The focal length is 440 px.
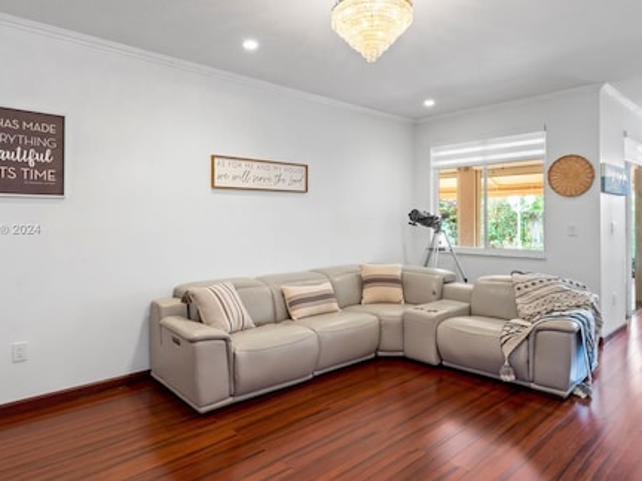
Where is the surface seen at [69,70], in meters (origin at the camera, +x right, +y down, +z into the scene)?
(-1.85, -1.25, 3.24)

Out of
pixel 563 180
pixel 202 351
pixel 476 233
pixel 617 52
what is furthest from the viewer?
pixel 476 233

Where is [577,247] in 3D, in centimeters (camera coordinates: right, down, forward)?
(268, 7, 461)

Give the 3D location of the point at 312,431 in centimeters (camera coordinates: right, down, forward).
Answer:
(-5, 120, 281)

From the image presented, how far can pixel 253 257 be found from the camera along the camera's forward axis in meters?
4.39

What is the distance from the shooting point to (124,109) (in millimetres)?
3511

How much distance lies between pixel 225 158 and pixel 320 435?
101 inches

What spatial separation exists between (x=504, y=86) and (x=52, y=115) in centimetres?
411

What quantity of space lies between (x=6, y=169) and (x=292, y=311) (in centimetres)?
243

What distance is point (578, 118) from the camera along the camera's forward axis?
15.0 ft

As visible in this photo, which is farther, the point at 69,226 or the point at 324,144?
the point at 324,144

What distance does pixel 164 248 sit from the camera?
148 inches

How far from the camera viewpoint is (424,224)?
5.52 meters

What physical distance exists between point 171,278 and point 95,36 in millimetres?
1967

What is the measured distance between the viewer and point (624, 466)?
2.36 metres

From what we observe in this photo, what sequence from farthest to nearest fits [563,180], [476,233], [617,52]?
[476,233] > [563,180] > [617,52]

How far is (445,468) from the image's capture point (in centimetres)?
237

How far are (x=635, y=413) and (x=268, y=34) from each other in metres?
3.68

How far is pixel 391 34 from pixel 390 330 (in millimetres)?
2689

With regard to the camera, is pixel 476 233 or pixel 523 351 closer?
pixel 523 351

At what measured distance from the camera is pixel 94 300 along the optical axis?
340 cm

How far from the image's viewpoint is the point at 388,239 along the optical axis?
586 centimetres

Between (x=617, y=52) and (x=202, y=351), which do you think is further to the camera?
(x=617, y=52)
